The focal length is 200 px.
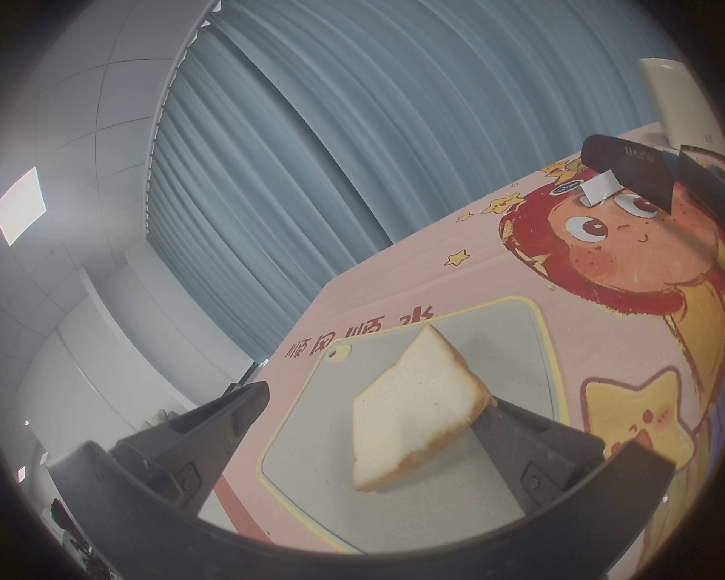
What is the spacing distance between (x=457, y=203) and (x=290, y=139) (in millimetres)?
908

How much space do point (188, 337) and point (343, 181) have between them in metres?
3.202

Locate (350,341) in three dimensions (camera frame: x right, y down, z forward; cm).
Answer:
(-1.6, 6.9, 25.7)

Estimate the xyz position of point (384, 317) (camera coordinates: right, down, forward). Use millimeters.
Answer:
(30, 37, 255)

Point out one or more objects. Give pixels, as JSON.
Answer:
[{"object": "knife", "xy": [628, 163]}, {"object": "white toaster", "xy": [679, 97]}, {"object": "grey cutting board", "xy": [483, 490]}]

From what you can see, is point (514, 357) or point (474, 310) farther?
point (474, 310)

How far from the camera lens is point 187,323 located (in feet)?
7.804

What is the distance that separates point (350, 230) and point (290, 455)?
1034 mm

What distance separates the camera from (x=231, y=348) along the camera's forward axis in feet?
9.056

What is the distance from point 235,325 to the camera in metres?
2.409

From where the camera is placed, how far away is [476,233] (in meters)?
0.273

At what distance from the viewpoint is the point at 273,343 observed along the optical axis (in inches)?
89.36

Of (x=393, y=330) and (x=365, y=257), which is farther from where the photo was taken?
(x=365, y=257)

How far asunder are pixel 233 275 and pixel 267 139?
1.325m

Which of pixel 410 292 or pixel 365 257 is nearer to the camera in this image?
pixel 410 292

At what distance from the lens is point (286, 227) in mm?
1221

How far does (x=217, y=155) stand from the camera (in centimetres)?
99.0

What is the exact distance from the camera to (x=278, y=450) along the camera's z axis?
160 millimetres
